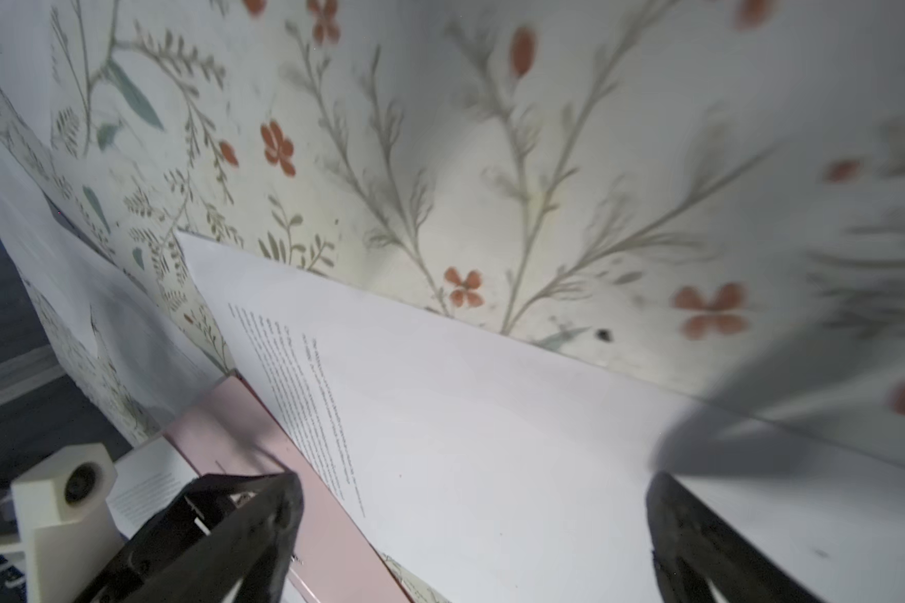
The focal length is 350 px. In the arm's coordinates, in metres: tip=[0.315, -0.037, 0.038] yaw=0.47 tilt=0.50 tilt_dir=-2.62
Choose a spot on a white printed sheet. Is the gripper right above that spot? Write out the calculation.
White printed sheet: pixel (508, 448)
Where the gripper would land: (516, 412)
Offset right in the picture ≈ -0.002 m
Offset up in the picture ≈ -0.019 m
Picture right, in the arm's axes = (cos(yaw), sin(yaw)) = (cos(0.47), sin(0.47)) = (0.892, 0.453)
Picture up, in the arm's axes = (-sin(yaw), cos(yaw)) = (-0.453, 0.892)
Move = offset right · picture right + offset up · picture up = -0.002 · (0.892, 0.453) + (-0.019) · (-0.453, 0.892) = (0.007, -0.018) m
Target = tip + move = (0.315, -0.037) + (0.007, -0.018) = (0.322, -0.055) m
Distance to move = √(0.007² + (-0.018)²) = 0.019 m
Lined up (within 0.02 m)? 0.019 < 0.02, so yes
